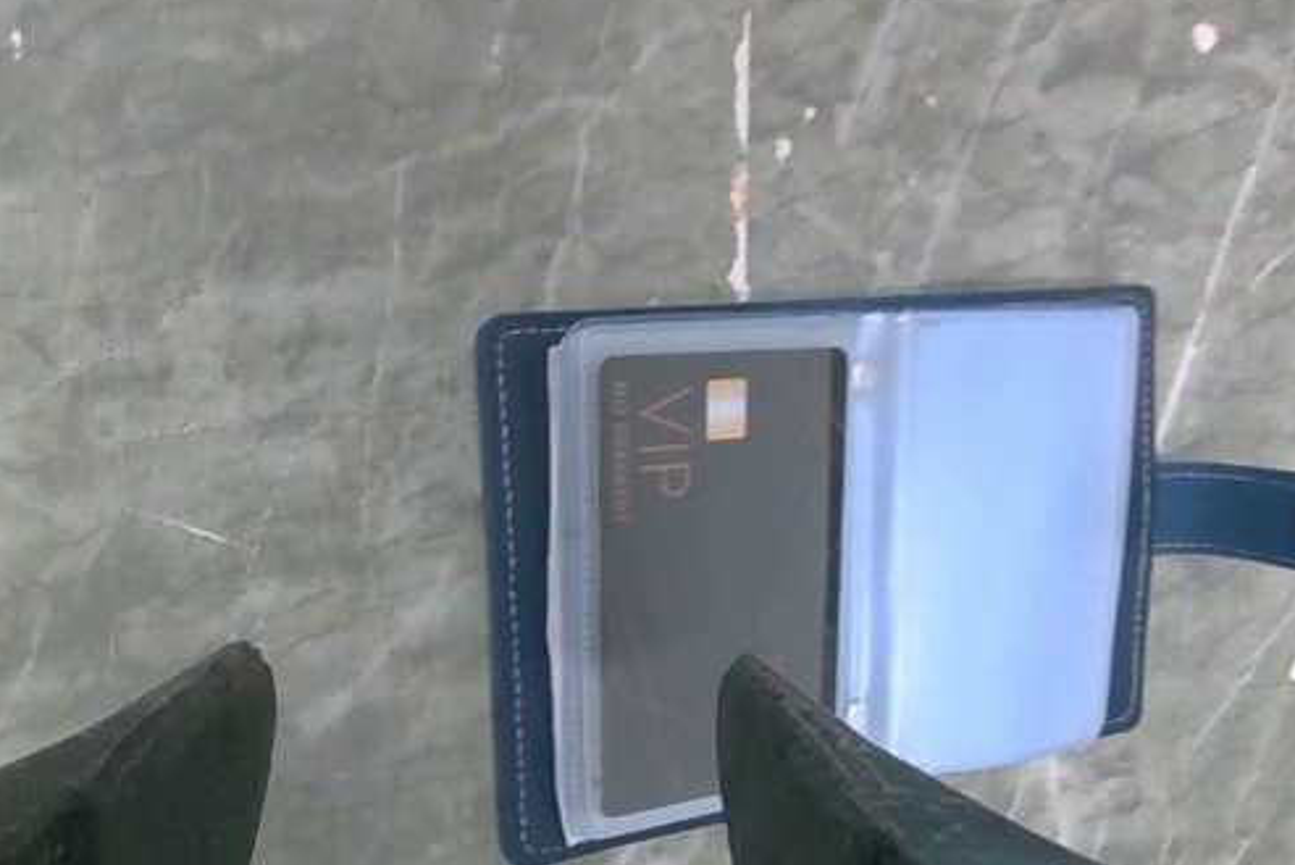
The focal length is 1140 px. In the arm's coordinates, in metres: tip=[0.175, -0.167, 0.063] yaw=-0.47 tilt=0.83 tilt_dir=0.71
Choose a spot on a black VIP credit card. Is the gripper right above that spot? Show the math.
Black VIP credit card: at (723, 421)
Where the gripper would land: (378, 592)
Offset right in the image ~ 0.062 m
Offset up in the image ~ 0.030 m
Image right, in the arm's axes = (cos(yaw), sin(yaw)) = (cos(-0.47), sin(-0.47)) = (0.892, -0.453)
Image up, in the arm's axes = (-sin(yaw), cos(yaw)) = (0.453, 0.892)
Move = offset right * image right + offset up * image up = 0.062 * (0.892, -0.453) + 0.030 * (0.453, 0.892) = (0.069, -0.001) m
Goal = tip + move = (0.175, -0.167) + (0.069, -0.001) = (0.244, -0.168) m
Distance to move = sqrt(0.069**2 + (-0.001)**2) = 0.069 m
Lined up (within 0.02 m)? 0.069 >= 0.02, so no
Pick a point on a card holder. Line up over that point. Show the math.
Card holder: at (1009, 514)
Where the gripper would land: (378, 592)
Offset right in the image ~ 0.131 m
Offset up in the image ~ 0.012 m
Image right, in the arm's axes = (cos(yaw), sin(yaw)) = (cos(-0.47), sin(-0.47)) = (0.892, -0.453)
Image up, in the arm's axes = (-sin(yaw), cos(yaw)) = (0.453, 0.892)
Move = offset right * image right + offset up * image up = 0.131 * (0.892, -0.453) + 0.012 * (0.453, 0.892) = (0.122, -0.049) m
Goal = tip + move = (0.175, -0.167) + (0.122, -0.049) = (0.297, -0.216) m
Distance to move = sqrt(0.122**2 + (-0.049)**2) = 0.131 m
Already lined up (within 0.02 m)? 0.131 >= 0.02, so no
